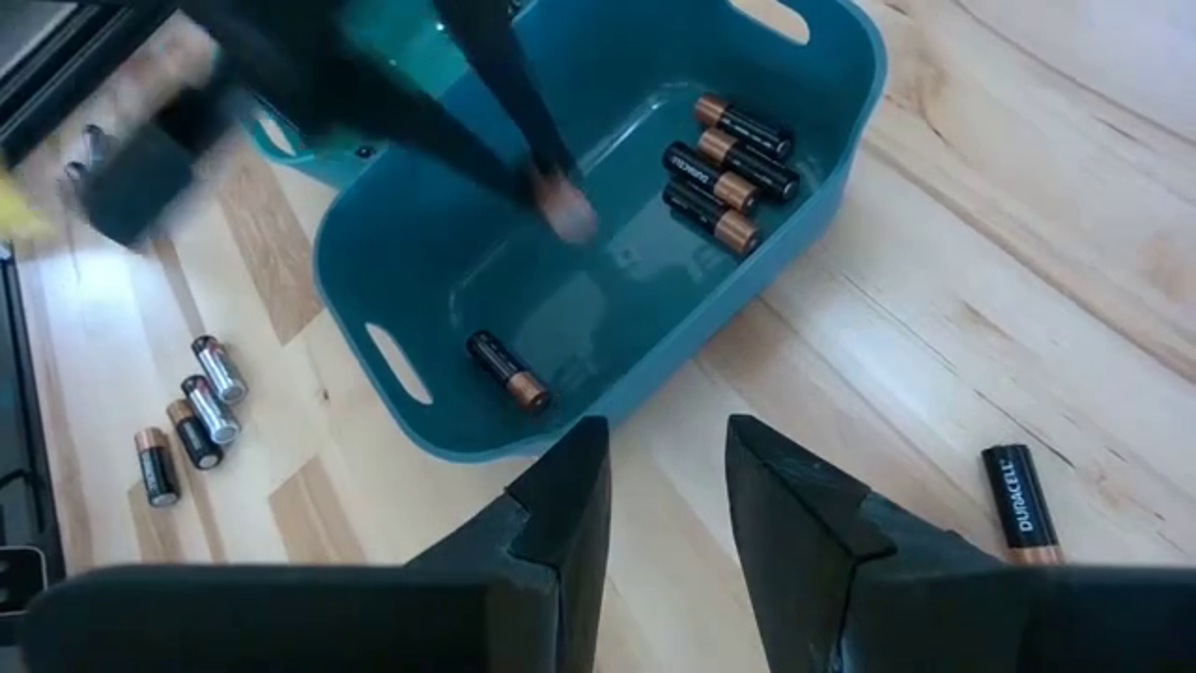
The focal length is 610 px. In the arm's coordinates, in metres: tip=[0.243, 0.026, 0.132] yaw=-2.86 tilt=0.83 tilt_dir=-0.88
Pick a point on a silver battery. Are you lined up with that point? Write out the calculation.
Silver battery: pixel (217, 419)
Going straight down, the gripper lands at: (778, 520)
Gap right in the picture ≈ -0.294 m
Gap up in the picture ≈ 0.062 m
Picture right, in the arm's axes = (cos(yaw), sin(yaw)) = (cos(-2.86), sin(-2.86)) = (-0.961, -0.278)
Picture up, in the arm's axes = (-sin(yaw), cos(yaw)) = (0.278, -0.961)
Move = gap right × picture right + gap up × picture up = -0.294 × (-0.961, -0.278) + 0.062 × (0.278, -0.961) = (0.300, 0.022) m
New position = tip + move = (0.243, 0.026) + (0.300, 0.022) = (0.543, 0.048) m
Distance to move = √(0.300² + 0.022²) = 0.301 m
Lined up (within 0.02 m)? 0.301 ≥ 0.02, so no
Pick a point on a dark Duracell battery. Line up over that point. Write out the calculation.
Dark Duracell battery: pixel (1028, 526)
Going straight down, the gripper lands at: (778, 520)
Gap right in the picture ≈ 0.078 m
Gap up in the picture ≈ -0.005 m
Picture right, in the arm's axes = (cos(yaw), sin(yaw)) = (cos(-2.86), sin(-2.86)) = (-0.961, -0.278)
Picture up, in the arm's axes = (-sin(yaw), cos(yaw)) = (0.278, -0.961)
Move = gap right × picture right + gap up × picture up = 0.078 × (-0.961, -0.278) + (-0.005) × (0.278, -0.961) = (-0.076, -0.017) m
New position = tip + move = (0.243, 0.026) + (-0.076, -0.017) = (0.167, 0.009) m
Distance to move = √((-0.076)² + (-0.017)²) = 0.078 m
Lined up before moving (within 0.02 m)? 0.078 ≥ 0.02, so no
